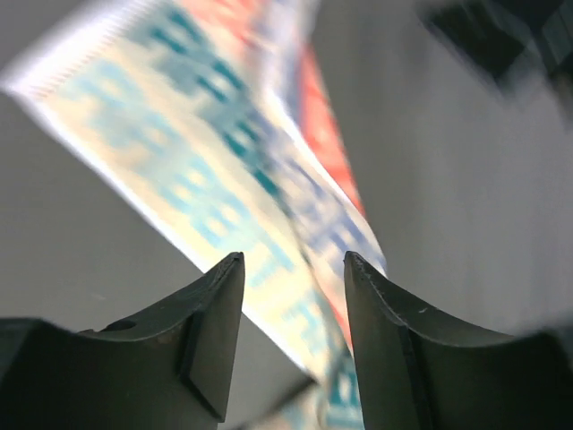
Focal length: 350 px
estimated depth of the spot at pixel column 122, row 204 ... 0.25 m
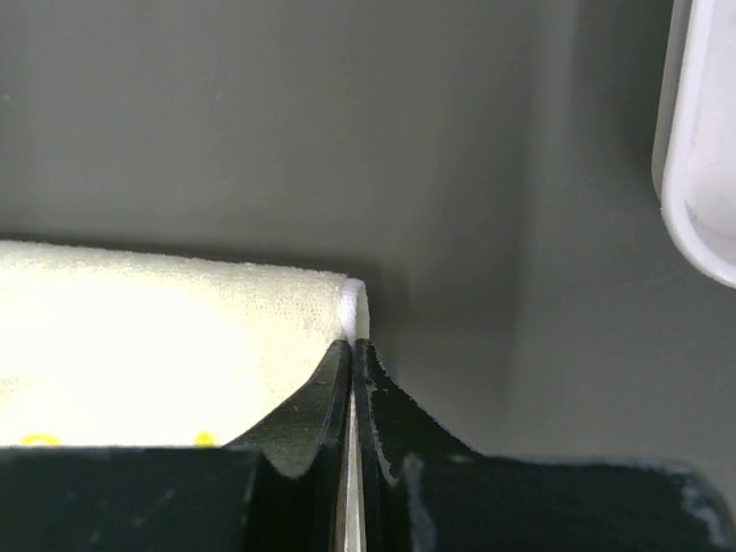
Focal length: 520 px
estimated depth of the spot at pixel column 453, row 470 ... 0.03 m
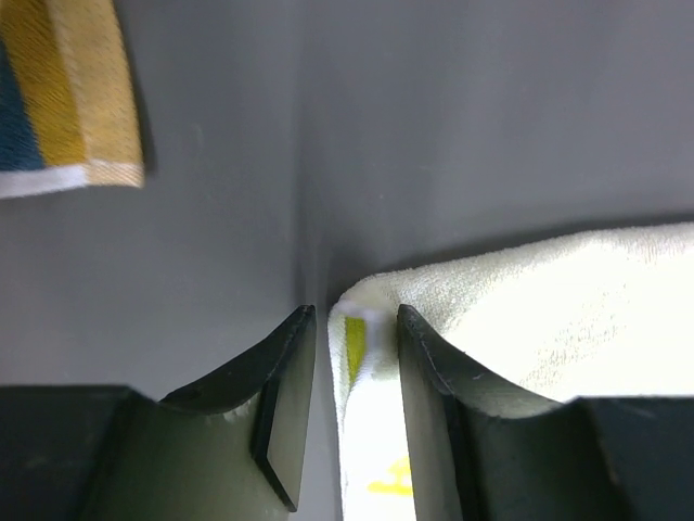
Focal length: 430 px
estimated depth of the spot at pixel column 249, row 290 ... 0.15 m
